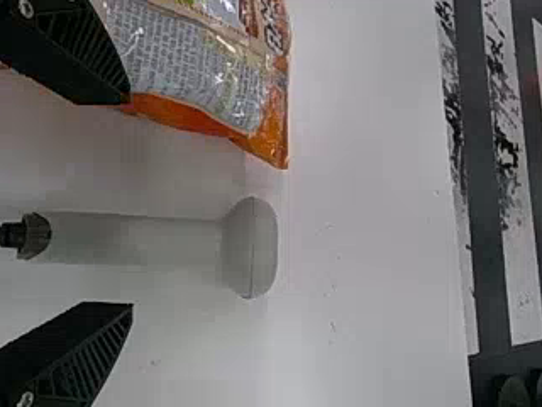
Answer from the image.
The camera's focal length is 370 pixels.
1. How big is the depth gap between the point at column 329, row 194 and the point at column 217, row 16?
Roughly 117 mm.
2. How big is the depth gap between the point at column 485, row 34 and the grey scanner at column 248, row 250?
Roughly 2057 mm.
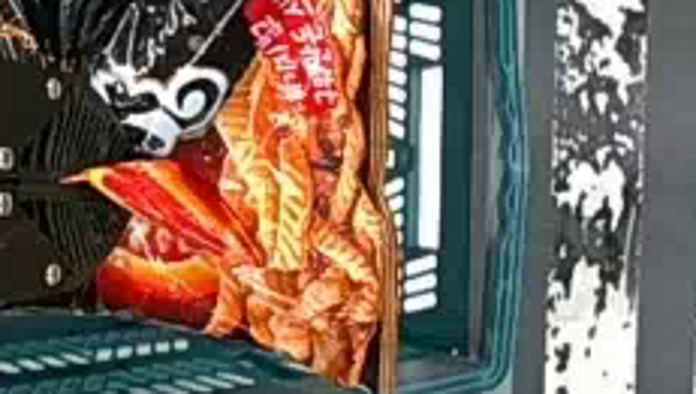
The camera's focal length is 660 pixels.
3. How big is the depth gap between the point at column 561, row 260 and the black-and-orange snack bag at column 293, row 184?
Roughly 1555 mm.
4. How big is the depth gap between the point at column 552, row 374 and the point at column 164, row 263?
Roughly 1562 mm.
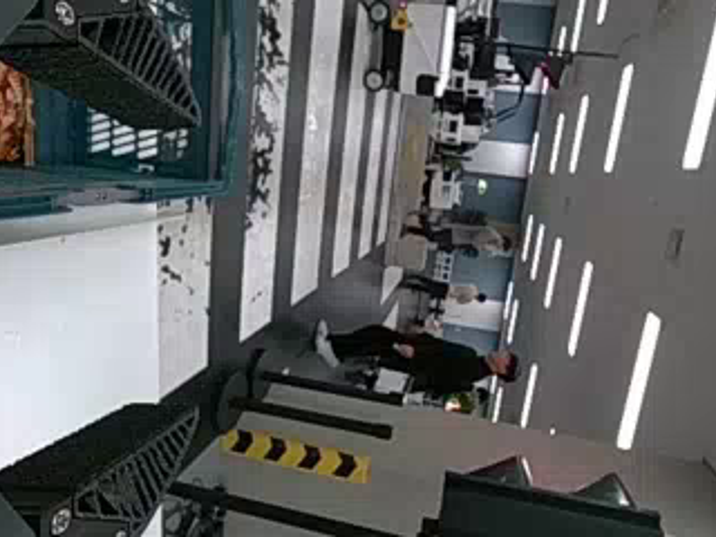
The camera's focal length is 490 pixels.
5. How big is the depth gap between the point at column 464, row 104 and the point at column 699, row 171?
Roughly 5527 mm.
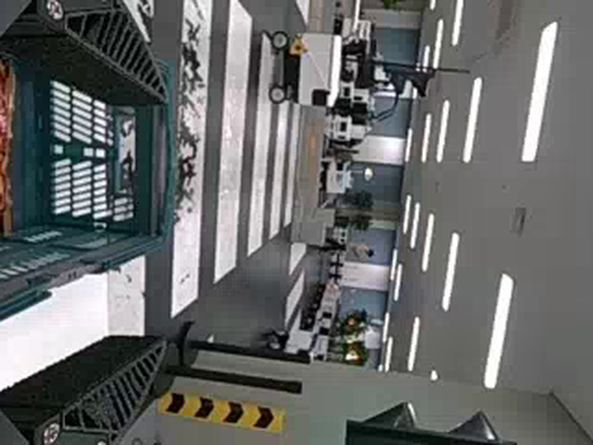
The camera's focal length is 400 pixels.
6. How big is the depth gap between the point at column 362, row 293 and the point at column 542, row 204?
Roughly 11132 mm.
